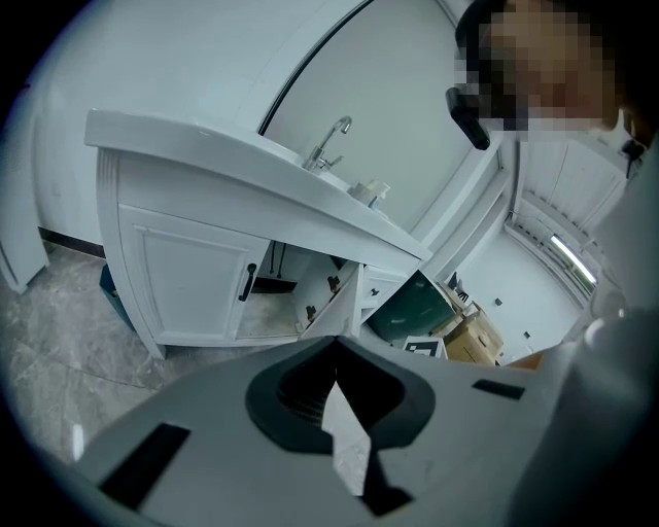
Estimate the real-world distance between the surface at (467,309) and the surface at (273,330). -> 279.5 centimeters
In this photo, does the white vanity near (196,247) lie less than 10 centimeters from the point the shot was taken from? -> no
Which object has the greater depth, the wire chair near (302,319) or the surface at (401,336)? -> not in view
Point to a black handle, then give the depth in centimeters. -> (247,289), 32.3 centimeters
